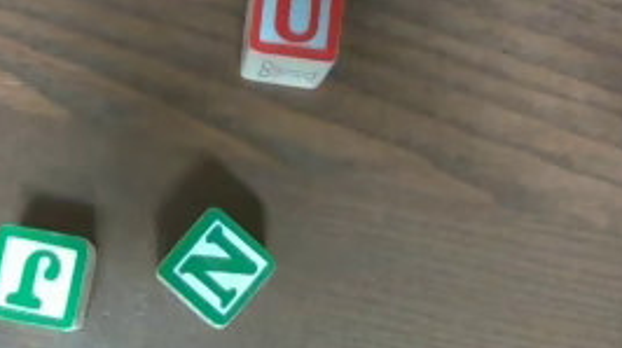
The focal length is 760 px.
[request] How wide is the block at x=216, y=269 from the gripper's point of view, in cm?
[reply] Maybe 2.9 cm.
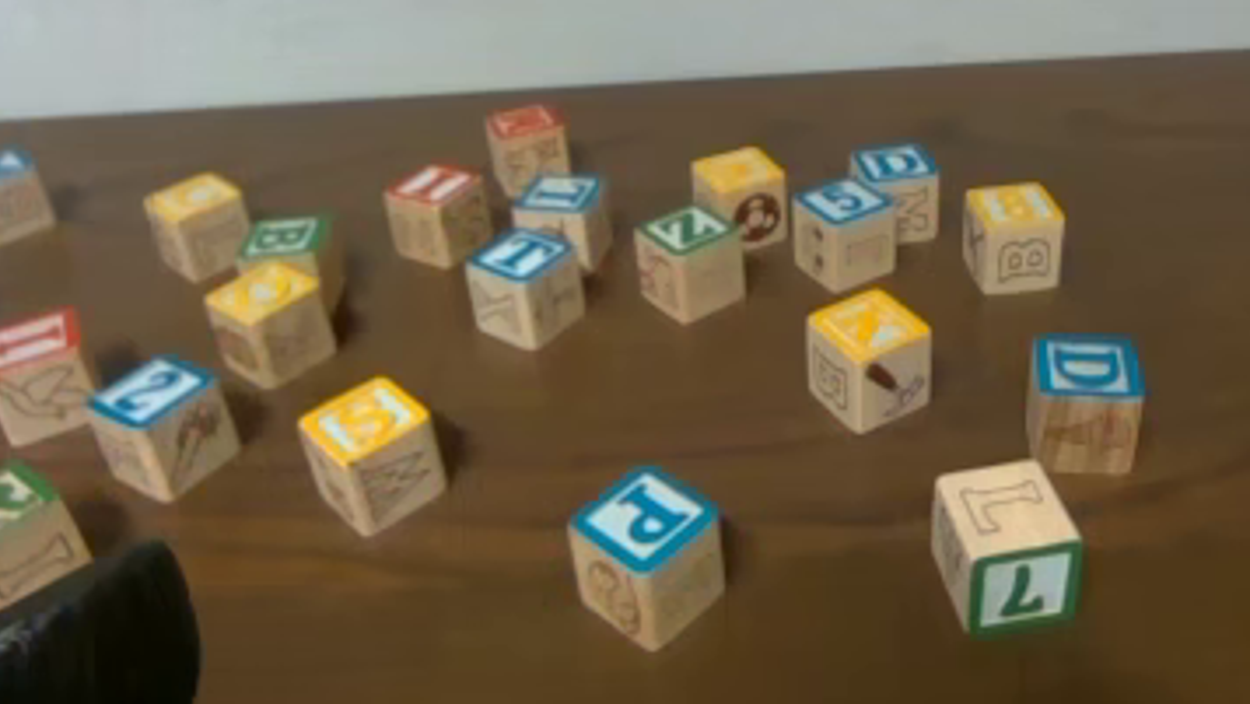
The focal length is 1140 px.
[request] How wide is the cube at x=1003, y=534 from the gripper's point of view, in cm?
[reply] Maybe 3.9 cm.
